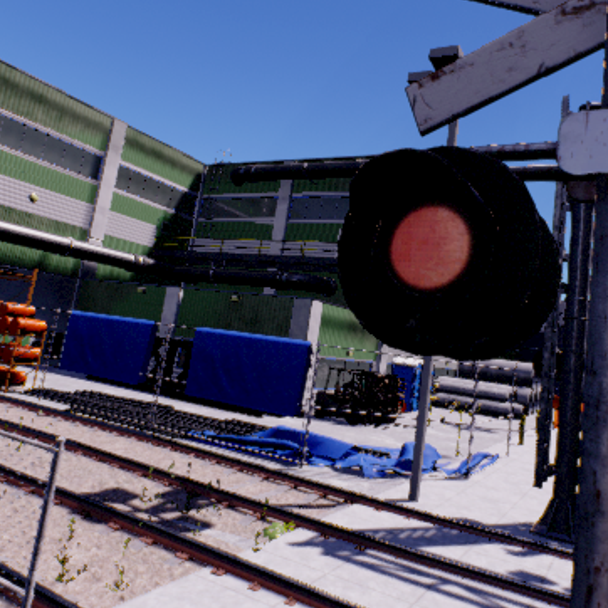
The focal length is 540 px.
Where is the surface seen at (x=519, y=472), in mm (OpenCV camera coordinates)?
(6570, 5039, 15990)

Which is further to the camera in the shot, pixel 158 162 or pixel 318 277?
pixel 158 162

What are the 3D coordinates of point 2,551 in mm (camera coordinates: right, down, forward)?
(-3691, 3044, 7473)

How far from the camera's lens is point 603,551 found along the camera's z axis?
161cm

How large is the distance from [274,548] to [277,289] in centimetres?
2492

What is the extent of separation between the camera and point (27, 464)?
11.8m

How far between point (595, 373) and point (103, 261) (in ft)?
110

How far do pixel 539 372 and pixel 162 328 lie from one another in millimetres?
21319

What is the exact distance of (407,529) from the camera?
9746 mm

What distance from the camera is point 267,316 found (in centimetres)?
2559

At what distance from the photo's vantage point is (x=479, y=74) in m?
2.21

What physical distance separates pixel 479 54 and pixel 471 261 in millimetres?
1076

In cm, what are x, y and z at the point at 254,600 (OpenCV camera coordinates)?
(-52, 343, 670)

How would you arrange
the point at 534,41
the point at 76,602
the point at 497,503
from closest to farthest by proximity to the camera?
1. the point at 534,41
2. the point at 76,602
3. the point at 497,503

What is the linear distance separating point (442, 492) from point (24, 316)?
17.5m

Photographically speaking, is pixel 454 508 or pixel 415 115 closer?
pixel 415 115

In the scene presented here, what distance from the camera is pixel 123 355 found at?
17.8 meters

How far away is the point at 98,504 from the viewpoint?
351 inches

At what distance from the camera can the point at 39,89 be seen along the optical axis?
29971 mm

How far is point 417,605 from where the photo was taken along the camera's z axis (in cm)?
690

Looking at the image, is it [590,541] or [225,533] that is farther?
[225,533]

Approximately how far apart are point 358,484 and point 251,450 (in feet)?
11.0

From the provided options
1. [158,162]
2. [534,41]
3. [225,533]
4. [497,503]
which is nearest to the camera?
[534,41]
